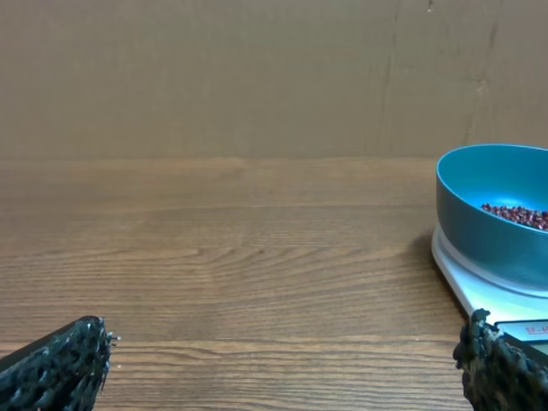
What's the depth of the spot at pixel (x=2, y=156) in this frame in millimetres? 639 mm.
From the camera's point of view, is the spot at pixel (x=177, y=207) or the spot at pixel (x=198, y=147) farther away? The spot at pixel (x=198, y=147).
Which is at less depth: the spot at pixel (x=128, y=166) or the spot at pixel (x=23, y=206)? The spot at pixel (x=23, y=206).
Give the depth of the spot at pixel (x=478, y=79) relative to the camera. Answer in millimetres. 551 mm.
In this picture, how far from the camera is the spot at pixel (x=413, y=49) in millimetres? 534 mm.
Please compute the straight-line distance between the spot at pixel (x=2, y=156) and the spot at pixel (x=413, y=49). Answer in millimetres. 686 mm.
